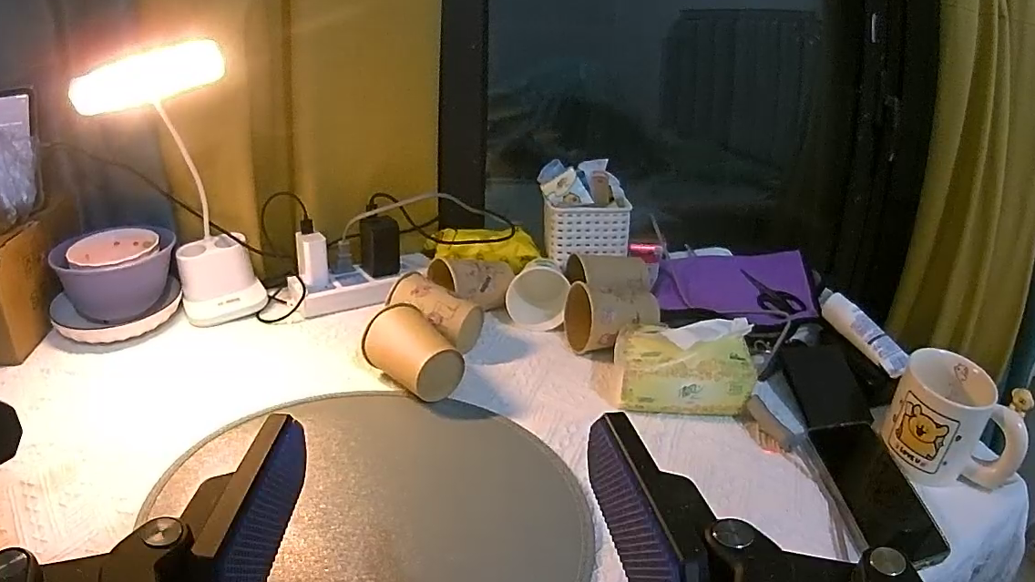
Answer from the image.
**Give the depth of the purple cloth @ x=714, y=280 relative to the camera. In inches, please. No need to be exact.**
I'd estimate 24 inches.

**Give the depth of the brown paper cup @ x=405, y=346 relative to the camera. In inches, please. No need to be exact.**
I'd estimate 19 inches.

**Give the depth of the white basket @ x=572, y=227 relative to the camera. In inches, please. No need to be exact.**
I'd estimate 25 inches.

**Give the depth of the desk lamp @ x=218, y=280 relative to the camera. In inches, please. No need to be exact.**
I'd estimate 25 inches.

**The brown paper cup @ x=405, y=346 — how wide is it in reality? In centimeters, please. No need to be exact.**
That'd be about 6 centimeters.

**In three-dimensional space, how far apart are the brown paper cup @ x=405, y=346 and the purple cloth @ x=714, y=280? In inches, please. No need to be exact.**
Looks like 15 inches.

